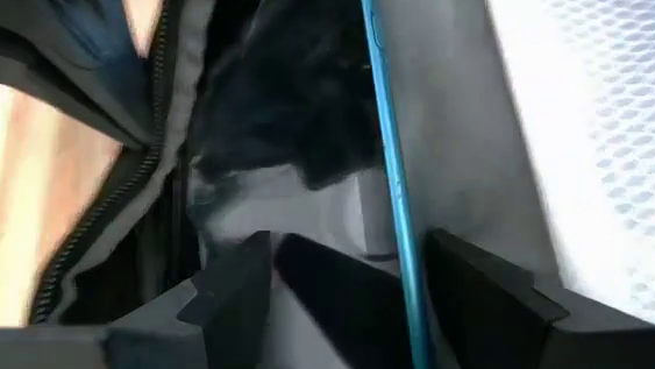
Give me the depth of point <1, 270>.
22.2 cm
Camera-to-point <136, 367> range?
3.9 cm
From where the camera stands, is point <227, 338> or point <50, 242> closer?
point <227, 338>
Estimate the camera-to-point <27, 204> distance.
22.9 cm
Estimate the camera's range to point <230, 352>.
6.8 cm
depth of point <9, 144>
24.7 cm
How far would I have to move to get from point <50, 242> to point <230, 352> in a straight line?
20.9 cm
